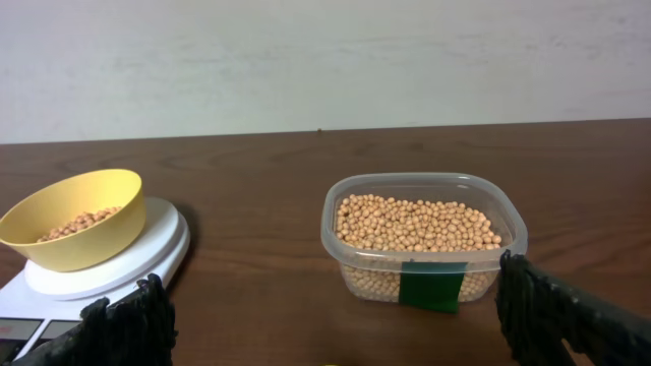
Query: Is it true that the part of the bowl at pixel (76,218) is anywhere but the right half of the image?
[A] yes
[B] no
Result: A
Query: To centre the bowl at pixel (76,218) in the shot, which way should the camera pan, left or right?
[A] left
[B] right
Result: A
